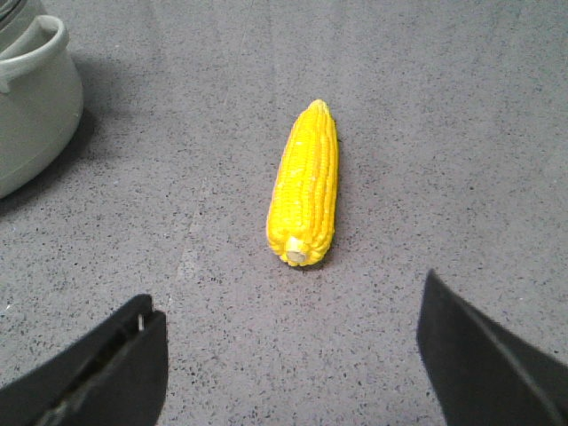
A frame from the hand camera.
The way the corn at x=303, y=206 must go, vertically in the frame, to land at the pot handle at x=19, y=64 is up.
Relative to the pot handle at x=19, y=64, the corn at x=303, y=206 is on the right in the image.
